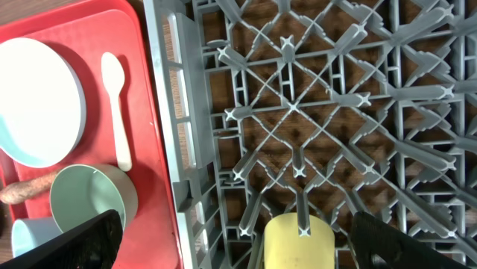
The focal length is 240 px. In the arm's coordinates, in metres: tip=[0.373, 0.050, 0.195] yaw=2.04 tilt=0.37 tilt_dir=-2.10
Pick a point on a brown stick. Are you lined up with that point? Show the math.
Brown stick: at (20, 190)
Going straight down, the gripper lands at: (271, 143)
Offset right in the picture ≈ -0.389 m
Offset up in the picture ≈ -0.091 m
Picture right, in the arm's axes = (cos(yaw), sin(yaw)) = (cos(2.04), sin(2.04)) = (-0.452, 0.892)
Picture up, in the arm's axes = (-sin(yaw), cos(yaw)) = (-0.892, -0.452)
Move = offset right × picture right + offset up × picture up = -0.389 × (-0.452, 0.892) + (-0.091) × (-0.892, -0.452) = (0.257, -0.306) m
Goal = tip + move = (0.373, 0.050) + (0.257, -0.306) = (0.630, -0.256) m
Length of the move = √(0.257² + (-0.306)²) = 0.400 m
Lined up (within 0.02 m)? 0.400 ≥ 0.02, so no
